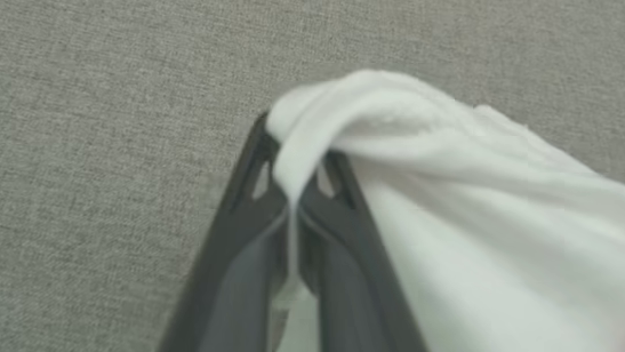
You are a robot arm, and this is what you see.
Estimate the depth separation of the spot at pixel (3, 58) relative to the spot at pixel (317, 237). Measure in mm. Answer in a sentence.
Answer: How much farther the spot at pixel (3, 58) is than the spot at pixel (317, 237) from the camera: 104 millimetres.
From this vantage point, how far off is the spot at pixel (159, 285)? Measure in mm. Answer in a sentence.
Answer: The camera sees the spot at pixel (159, 285) at a depth of 167 millimetres.
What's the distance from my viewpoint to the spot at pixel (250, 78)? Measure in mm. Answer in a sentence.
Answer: The scene depth at the spot at pixel (250, 78) is 205 millimetres.
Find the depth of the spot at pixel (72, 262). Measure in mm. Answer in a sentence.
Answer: The spot at pixel (72, 262) sits 164 millimetres from the camera.
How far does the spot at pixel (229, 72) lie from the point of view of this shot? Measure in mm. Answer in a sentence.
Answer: The distance between the lens and the spot at pixel (229, 72) is 204 millimetres.
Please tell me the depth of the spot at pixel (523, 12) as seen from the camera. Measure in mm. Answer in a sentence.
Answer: The spot at pixel (523, 12) has a depth from the camera of 262 millimetres.
